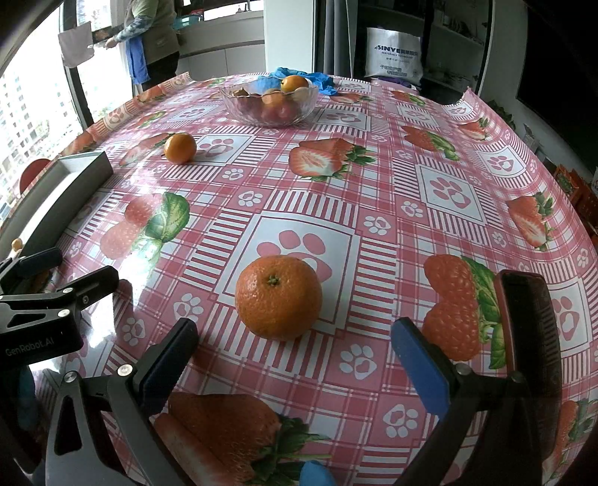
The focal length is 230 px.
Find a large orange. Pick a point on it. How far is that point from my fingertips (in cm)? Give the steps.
Where the fingertips would meet: pixel (295, 318), depth ~ 12.9 cm
Large orange: pixel (278, 297), depth ~ 9.1 cm
Forward = object depth - fingertip depth = 9.1 - 12.9 = -3.8 cm
Right of the fingertips ~ -0.7 cm
Down from the fingertips ~ -2.0 cm
Distance = sqrt(forward**2 + right**2 + down**2) = sqrt((-3.8)**2 + (-0.7)**2 + (-2.0)**2) = 4.4 cm
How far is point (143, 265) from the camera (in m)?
0.135
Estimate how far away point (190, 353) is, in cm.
9.5
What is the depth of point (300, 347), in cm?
10.6
